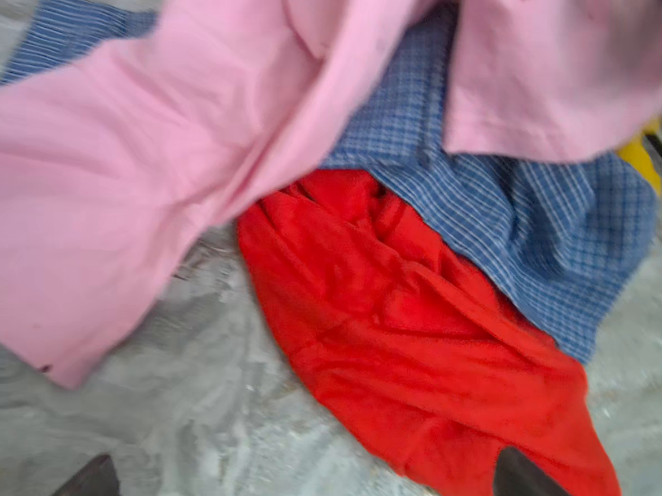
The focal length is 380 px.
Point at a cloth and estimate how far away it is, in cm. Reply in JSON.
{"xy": [408, 344], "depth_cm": 21.9}
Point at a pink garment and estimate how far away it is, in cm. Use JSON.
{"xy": [35, 198], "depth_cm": 22.3}
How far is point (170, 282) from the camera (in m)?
0.237
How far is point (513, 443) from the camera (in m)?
0.208
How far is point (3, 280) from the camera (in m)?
0.207
